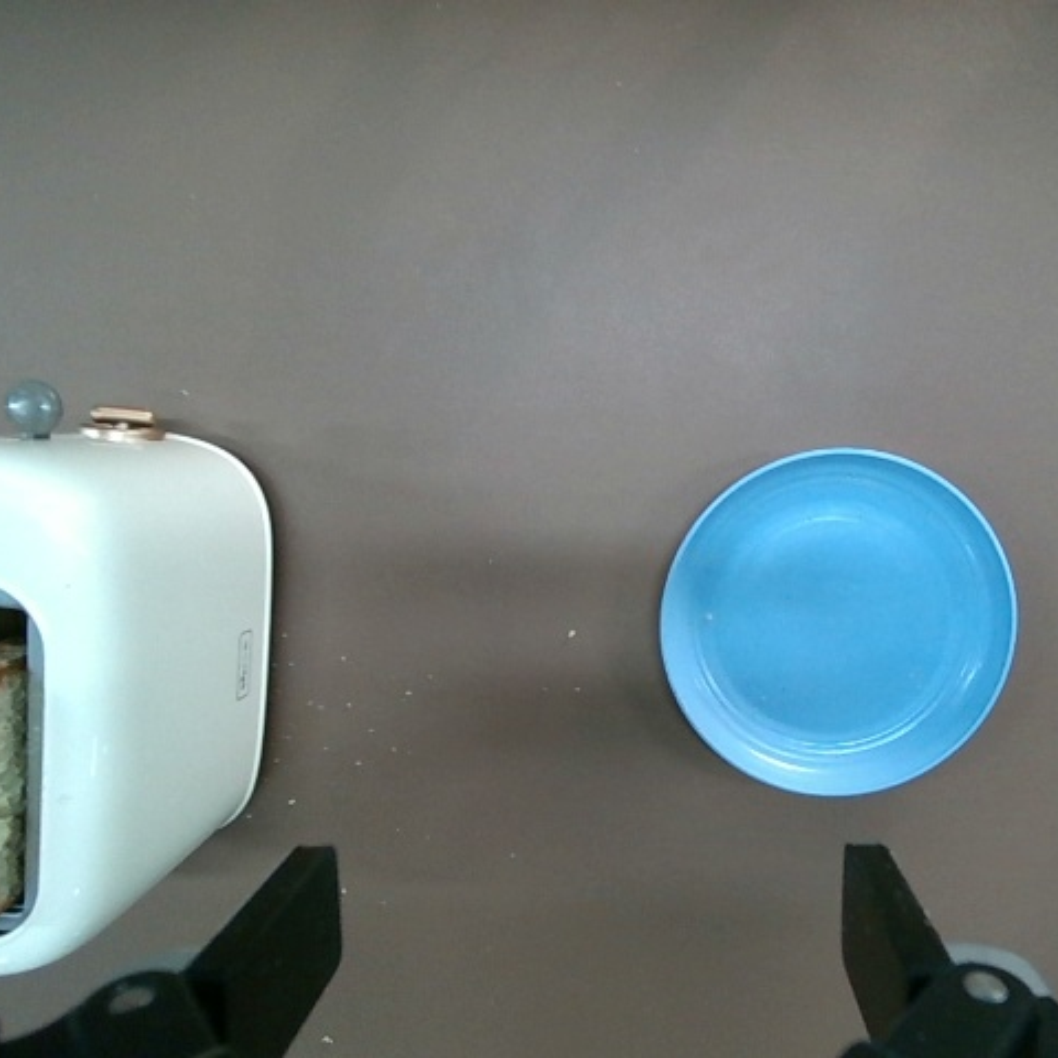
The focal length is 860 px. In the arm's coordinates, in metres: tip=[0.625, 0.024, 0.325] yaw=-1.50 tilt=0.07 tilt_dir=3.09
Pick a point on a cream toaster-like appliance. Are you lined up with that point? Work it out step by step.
Cream toaster-like appliance: at (104, 545)
Spot straight below the gripper: (636, 555)
Gap right in the picture ~ -0.209 m
Gap up in the picture ~ 0.035 m
Picture right, in the arm's axes = (cos(yaw), sin(yaw)) = (cos(-1.50), sin(-1.50)) = (0.071, -0.997)
Picture up, in the arm's axes = (-sin(yaw), cos(yaw)) = (0.997, 0.071)
Move = gap right * picture right + gap up * picture up = -0.209 * (0.071, -0.997) + 0.035 * (0.997, 0.071) = (0.020, 0.211) m
Target = tip + move = (0.625, 0.024) + (0.020, 0.211) = (0.645, 0.235) m
Length of the move = sqrt(0.020**2 + 0.211**2) = 0.212 m
Lined up (within 0.02 m)? 0.212 >= 0.02, so no
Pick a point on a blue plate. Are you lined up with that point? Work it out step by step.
Blue plate: at (840, 607)
Spot straight below the gripper: (636, 555)
Gap right in the picture ~ 0.117 m
Gap up in the picture ~ -0.031 m
Picture right, in the arm's axes = (cos(yaw), sin(yaw)) = (cos(-1.50), sin(-1.50)) = (0.071, -0.997)
Picture up, in the arm's axes = (-sin(yaw), cos(yaw)) = (0.997, 0.071)
Move = gap right * picture right + gap up * picture up = 0.117 * (0.071, -0.997) + (-0.031) * (0.997, 0.071) = (-0.023, -0.119) m
Target = tip + move = (0.625, 0.024) + (-0.023, -0.119) = (0.602, -0.095) m
Length of the move = sqrt((-0.023)**2 + (-0.119)**2) = 0.121 m
Lined up (within 0.02 m)? 0.121 >= 0.02, so no
